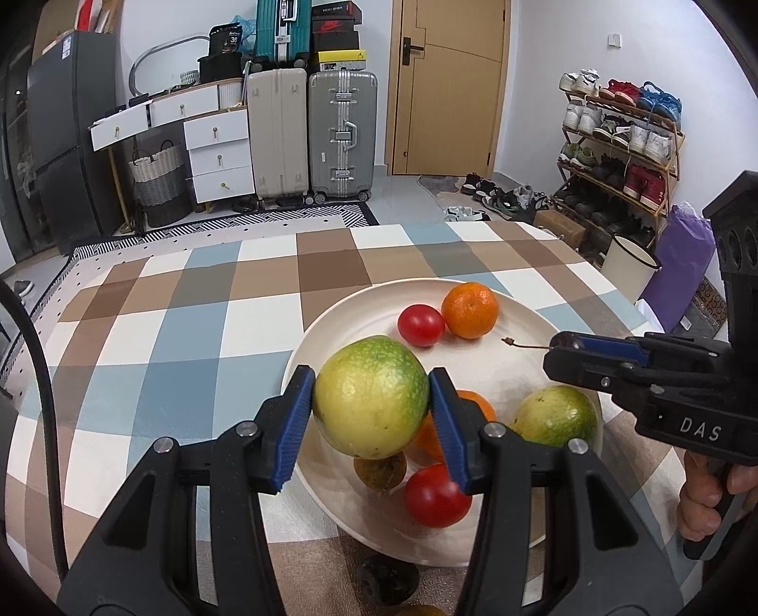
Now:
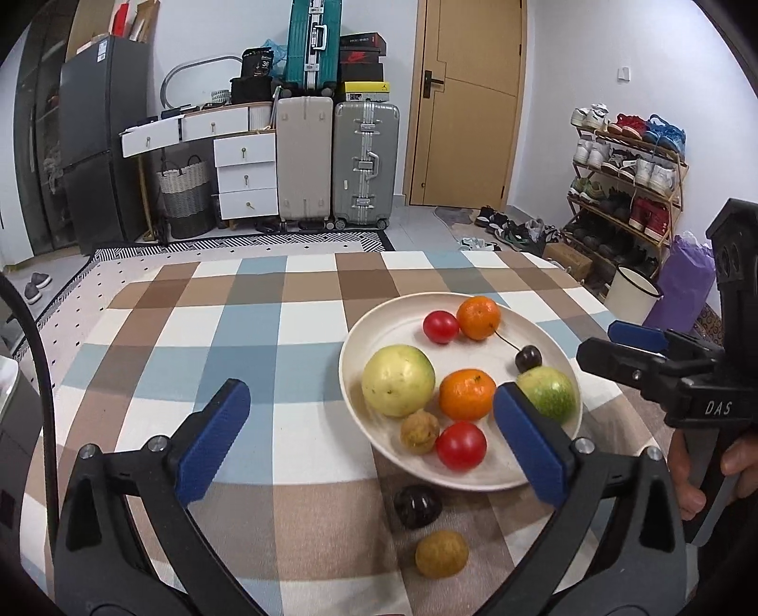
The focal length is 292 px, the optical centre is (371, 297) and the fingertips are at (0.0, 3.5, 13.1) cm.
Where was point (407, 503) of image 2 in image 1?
[370, 579]
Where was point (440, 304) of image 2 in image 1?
[420, 293]
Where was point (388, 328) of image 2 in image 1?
[354, 328]
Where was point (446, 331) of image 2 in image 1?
[429, 331]
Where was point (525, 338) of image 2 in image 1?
[527, 333]
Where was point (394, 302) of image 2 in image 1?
[362, 294]
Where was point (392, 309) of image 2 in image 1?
[359, 303]
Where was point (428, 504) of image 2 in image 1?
[398, 574]
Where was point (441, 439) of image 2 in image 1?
[411, 487]
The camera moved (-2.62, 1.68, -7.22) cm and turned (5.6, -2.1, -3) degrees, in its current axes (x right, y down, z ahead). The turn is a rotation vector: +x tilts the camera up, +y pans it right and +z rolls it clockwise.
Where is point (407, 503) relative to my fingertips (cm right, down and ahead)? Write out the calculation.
Match in image 1: (370, 579)
Lens distortion: too large to triangulate
Depth by eye ≈ 14.9 cm
Right of the camera ≈ 2.3 cm
Down from the camera ≈ 13.0 cm
Offset = (right, down, depth) - fingertips = (2.3, 13.0, 14.9) - (0.0, 3.5, 13.1) = (2.3, 9.5, 1.8) cm
Between the fingers? no
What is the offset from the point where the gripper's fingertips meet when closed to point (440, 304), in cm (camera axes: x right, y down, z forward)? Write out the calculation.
Match in image 1: (420, 293)
Lens distortion: small
With the camera's turn undone = (420, 293) rotated by (-5.6, 2.1, 3) degrees = (431, 325)
Shift in y = 325 - 304 = 21 px
Pixels from centre = 325 - 297 = 28 px
Depth = (focal length × move down - pixels from centre × move ahead) / shift = (292 × 1.68 - 28 × (-7.22)) / 21 = (490.56 - (-202.16)) / 21 = 692.72 / 21 = 33.0 cm
Right of the camera ≈ 8.0 cm
Down from the camera ≈ 0.8 cm
Offset = (right, down, depth) - fingertips = (8.0, 0.8, 33.0) - (0.0, 3.5, 13.1) = (8.0, -2.7, 19.9) cm
Between the fingers? no
